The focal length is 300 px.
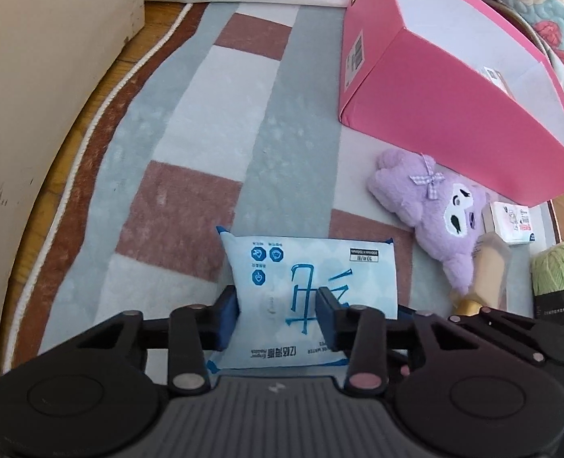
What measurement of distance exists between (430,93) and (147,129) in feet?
0.597

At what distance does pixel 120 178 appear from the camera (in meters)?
0.157

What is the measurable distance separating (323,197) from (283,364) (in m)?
0.105

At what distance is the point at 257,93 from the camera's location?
203 millimetres

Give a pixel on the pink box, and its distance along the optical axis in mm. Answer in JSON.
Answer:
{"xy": [453, 108], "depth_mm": 164}

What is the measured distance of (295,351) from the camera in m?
0.133

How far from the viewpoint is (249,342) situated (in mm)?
129

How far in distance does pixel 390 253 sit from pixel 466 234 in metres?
0.069

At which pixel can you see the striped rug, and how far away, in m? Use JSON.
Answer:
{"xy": [200, 145], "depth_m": 0.178}

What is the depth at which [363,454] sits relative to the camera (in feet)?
0.132

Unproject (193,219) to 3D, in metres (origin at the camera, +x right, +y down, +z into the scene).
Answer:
(-0.049, -0.005, 0.162)

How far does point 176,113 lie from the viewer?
7.12 inches

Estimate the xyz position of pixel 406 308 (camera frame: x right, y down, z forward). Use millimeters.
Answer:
(74, 47, 163)

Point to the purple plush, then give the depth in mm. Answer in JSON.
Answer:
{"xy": [438, 221], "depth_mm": 176}

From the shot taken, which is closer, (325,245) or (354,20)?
(325,245)

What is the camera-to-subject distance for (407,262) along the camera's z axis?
191 millimetres

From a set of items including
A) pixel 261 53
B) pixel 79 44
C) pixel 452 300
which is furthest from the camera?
pixel 261 53

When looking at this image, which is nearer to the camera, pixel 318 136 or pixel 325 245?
pixel 325 245

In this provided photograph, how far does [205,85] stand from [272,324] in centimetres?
16.7

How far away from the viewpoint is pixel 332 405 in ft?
0.176
